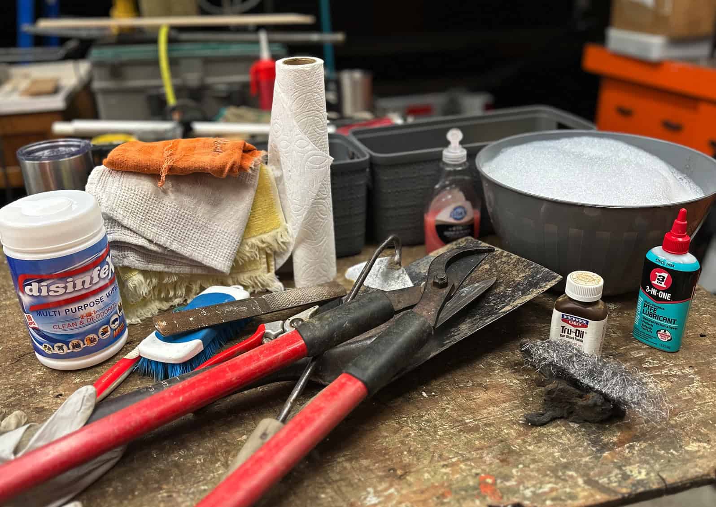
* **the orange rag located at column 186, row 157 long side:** 19 cm
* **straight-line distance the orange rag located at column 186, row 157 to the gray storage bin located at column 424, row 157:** 32 cm
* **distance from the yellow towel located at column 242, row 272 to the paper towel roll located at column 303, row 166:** 16 cm
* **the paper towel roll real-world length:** 27 cm
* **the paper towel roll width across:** 7 cm
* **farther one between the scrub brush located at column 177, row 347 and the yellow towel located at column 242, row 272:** the yellow towel
